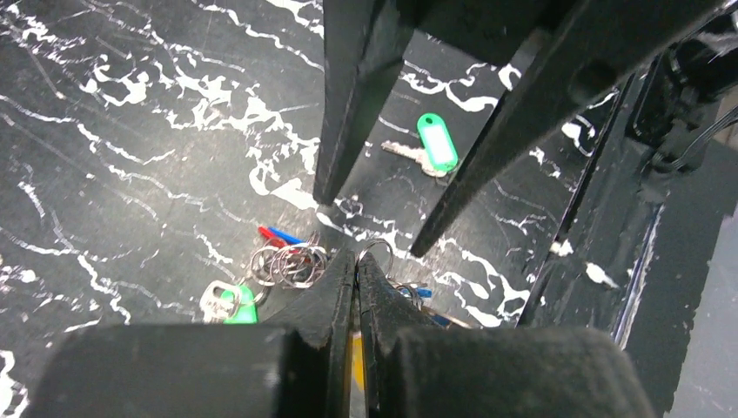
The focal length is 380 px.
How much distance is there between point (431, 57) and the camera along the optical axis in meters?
0.312

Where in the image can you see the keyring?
[376,247]

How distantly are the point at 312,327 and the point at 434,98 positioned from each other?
26.3 centimetres

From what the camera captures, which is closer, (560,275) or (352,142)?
(352,142)

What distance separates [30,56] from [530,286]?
1.272ft

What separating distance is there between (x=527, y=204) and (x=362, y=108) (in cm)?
21.9

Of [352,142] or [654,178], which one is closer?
[352,142]

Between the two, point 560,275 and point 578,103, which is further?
point 560,275

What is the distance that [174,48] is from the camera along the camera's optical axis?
10.86 inches

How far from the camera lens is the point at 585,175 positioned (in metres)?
0.311

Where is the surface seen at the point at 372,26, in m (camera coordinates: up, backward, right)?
(0.048, -0.097, 0.003)

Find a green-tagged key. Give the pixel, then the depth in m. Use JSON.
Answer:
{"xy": [435, 144], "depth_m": 0.287}

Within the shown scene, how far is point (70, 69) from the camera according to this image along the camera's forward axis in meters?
0.259

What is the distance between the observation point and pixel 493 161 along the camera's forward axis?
105 mm

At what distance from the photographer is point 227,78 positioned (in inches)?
10.89

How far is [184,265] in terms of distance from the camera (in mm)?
239

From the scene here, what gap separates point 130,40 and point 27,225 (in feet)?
0.477

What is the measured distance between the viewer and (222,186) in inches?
10.07

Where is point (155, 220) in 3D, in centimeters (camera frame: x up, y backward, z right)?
(-0.5, -24.3, -13.4)
